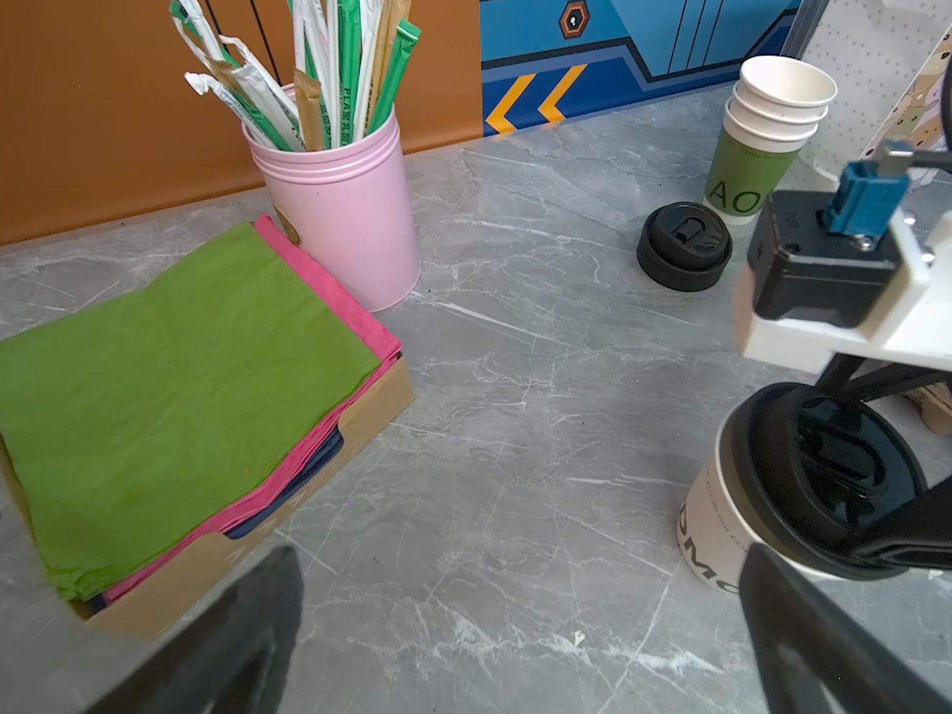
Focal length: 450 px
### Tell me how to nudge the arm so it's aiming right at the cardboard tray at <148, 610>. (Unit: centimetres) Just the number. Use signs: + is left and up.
(20.6, -16.3)

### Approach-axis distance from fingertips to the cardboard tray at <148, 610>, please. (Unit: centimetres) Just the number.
9.6

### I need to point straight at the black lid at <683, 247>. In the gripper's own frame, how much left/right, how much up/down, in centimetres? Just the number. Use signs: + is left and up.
(-15.8, -5.1)

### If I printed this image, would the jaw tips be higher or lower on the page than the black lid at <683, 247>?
lower

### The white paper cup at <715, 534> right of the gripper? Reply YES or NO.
YES

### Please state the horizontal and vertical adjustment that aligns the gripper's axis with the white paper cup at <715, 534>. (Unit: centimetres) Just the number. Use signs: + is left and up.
(-11.0, -13.0)

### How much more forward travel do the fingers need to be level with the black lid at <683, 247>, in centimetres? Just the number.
34.4

